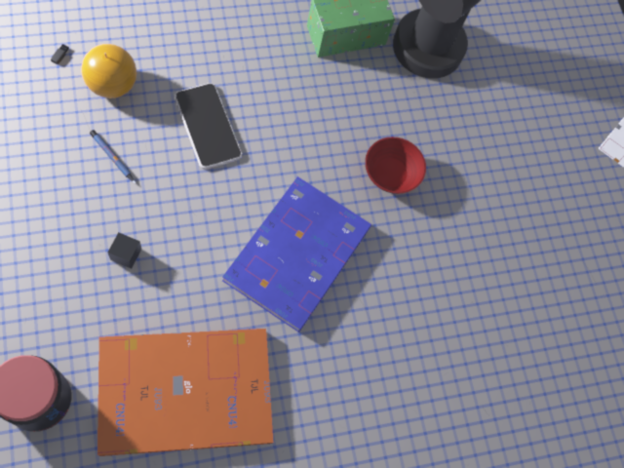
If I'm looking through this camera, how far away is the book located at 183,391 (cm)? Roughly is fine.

It's roughly 105 cm from the lens.

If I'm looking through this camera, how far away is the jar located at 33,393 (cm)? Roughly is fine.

It's roughly 95 cm from the lens.

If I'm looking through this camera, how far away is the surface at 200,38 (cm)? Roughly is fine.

It's roughly 128 cm from the lens.

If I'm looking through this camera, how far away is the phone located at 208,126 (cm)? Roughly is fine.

It's roughly 122 cm from the lens.

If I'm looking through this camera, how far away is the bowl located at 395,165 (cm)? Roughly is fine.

It's roughly 124 cm from the lens.

